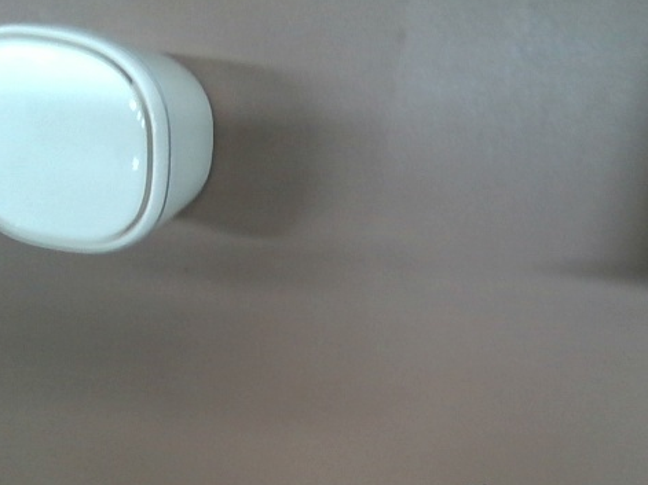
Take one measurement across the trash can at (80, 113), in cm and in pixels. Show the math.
Actual size ≈ 13.4 cm
Opposite edges: (54, 249), (96, 37)
Size in the image = sqrt((96 - 54)^2 + (249 - 37)^2) = 216 px
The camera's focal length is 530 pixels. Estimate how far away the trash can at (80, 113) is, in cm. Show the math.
Depth = focal length * actual size / size in the image = 530 * 13.4 / 216 = 32.9 cm
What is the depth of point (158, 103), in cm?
31.4
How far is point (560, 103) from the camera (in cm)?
41.8
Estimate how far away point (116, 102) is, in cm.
30.5
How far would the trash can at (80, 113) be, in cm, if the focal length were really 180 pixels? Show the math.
Depth = focal length * actual size / size in the image = 180 * 13.4 / 216 = 11.2 cm
